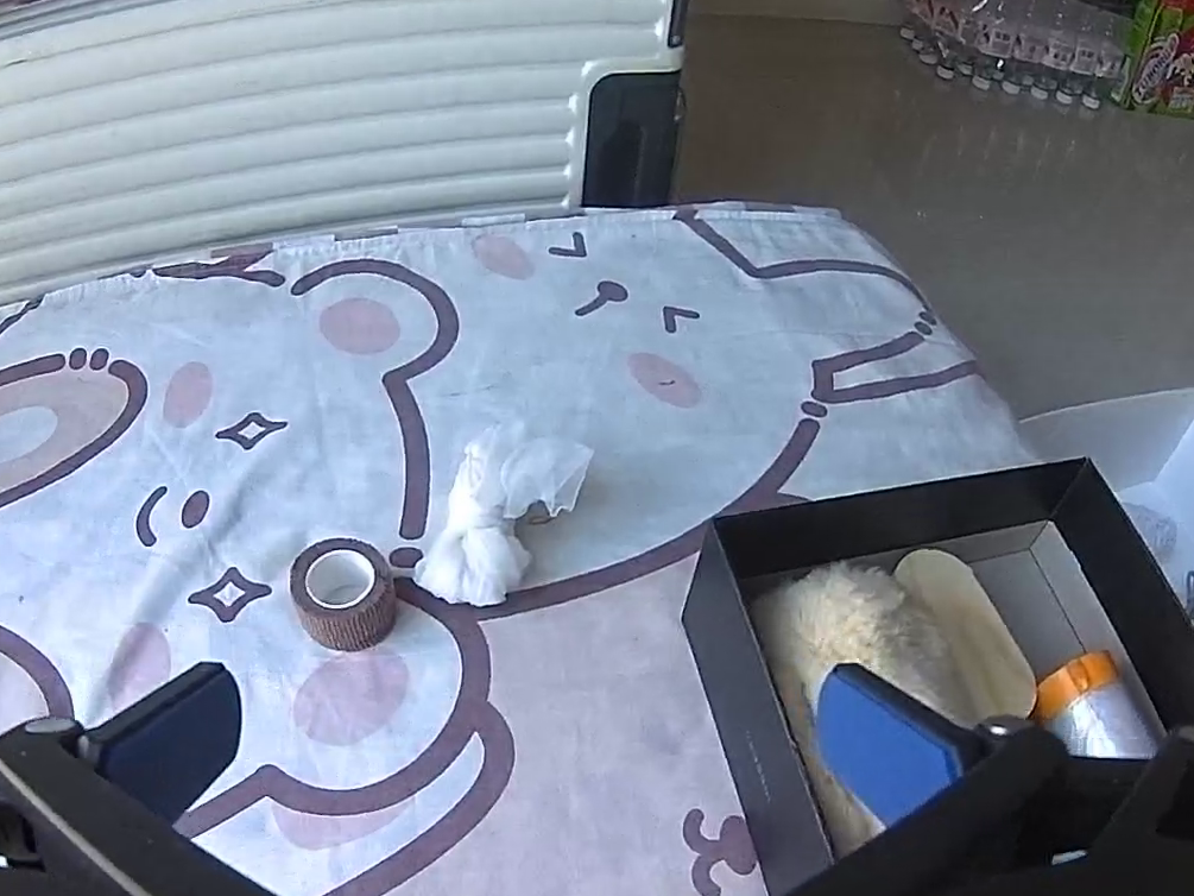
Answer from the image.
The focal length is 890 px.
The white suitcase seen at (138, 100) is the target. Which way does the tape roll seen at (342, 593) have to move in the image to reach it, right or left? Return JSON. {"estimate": "left"}
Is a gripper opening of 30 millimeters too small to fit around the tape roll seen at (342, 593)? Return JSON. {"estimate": true}
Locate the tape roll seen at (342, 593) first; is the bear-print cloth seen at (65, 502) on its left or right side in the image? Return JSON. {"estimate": "left"}
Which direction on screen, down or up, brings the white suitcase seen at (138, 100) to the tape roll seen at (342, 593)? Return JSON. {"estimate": "down"}
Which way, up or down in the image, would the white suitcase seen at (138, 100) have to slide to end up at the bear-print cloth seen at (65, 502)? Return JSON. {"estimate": "down"}
